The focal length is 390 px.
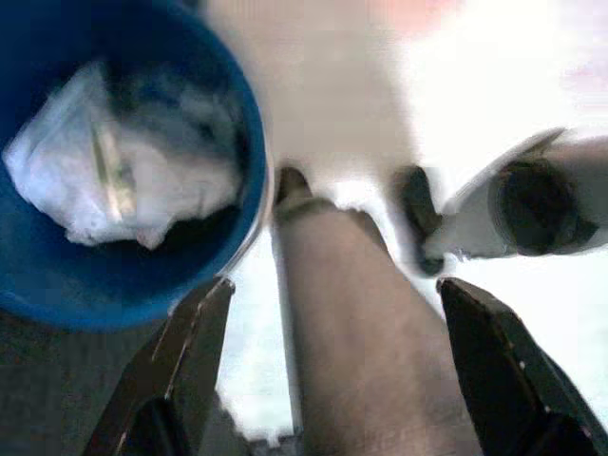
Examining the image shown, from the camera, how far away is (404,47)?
0.62 metres

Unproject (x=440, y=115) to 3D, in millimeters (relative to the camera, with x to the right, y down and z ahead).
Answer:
(222, -186, 642)

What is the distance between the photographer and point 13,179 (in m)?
0.42

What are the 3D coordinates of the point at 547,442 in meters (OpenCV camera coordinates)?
(0.042, 0.037, 0.067)

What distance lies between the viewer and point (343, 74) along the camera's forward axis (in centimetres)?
60.7

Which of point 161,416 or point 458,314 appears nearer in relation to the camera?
point 161,416

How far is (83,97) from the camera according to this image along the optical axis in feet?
1.51

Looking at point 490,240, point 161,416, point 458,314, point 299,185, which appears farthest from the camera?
point 299,185

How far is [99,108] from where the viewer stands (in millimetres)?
473

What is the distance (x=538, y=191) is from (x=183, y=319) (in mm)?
314

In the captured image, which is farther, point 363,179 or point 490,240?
point 363,179

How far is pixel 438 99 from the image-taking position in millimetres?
633

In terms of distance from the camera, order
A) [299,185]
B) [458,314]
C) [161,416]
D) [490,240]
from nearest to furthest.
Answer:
1. [161,416]
2. [458,314]
3. [490,240]
4. [299,185]

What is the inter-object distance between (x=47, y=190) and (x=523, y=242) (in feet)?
1.61

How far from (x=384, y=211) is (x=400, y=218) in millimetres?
30

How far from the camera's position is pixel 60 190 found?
1.419 ft

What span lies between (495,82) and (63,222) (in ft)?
2.23

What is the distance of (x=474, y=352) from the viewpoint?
3.61 inches

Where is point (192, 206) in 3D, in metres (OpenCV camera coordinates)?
(-0.140, -0.025, 0.472)

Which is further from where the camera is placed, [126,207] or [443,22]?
[443,22]

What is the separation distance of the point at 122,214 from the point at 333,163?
0.32 m

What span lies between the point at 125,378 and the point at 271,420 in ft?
2.19

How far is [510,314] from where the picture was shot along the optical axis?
0.280 ft
